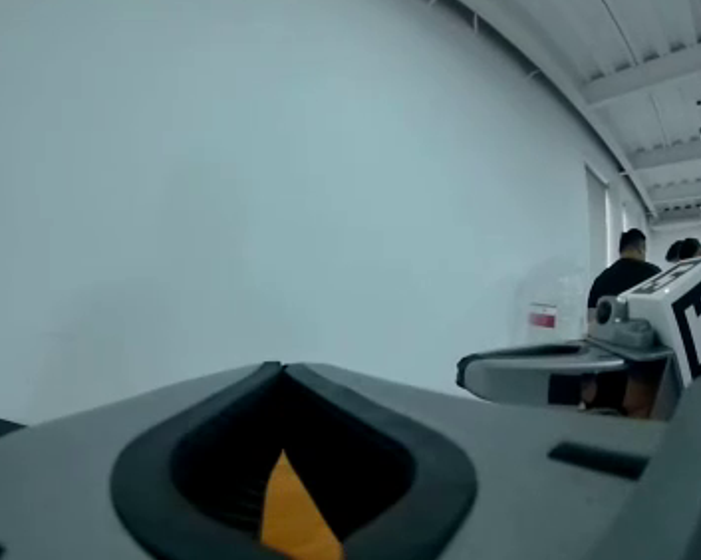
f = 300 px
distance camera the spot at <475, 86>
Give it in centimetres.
140.8 cm
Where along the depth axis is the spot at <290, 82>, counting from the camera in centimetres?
85.4 cm
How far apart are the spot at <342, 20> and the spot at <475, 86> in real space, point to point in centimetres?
84.3 cm
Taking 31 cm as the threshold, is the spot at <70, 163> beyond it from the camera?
Yep
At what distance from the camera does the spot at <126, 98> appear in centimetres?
57.8 cm
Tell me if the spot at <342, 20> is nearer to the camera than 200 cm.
Yep
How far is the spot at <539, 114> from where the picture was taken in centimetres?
183.9 cm
